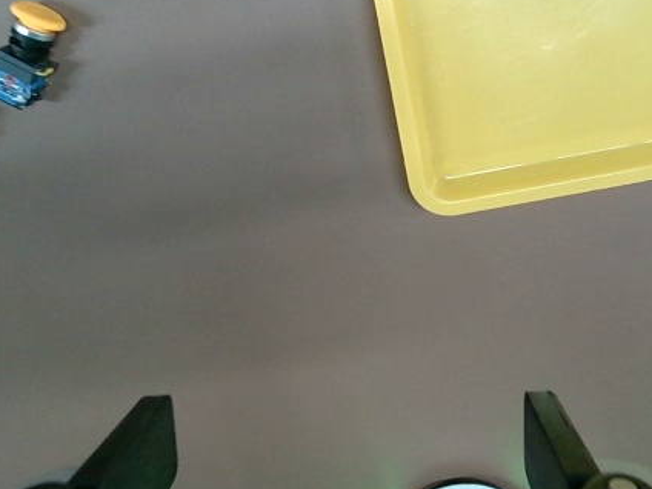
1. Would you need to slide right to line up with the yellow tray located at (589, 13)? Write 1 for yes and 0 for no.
1
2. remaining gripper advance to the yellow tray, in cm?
34.7 cm
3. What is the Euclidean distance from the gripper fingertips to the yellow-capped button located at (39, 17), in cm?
43.7 cm
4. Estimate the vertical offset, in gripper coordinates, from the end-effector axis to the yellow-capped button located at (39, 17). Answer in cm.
up by 15.7 cm
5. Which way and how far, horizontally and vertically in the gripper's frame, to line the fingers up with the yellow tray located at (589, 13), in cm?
right by 18.0 cm and up by 16.6 cm
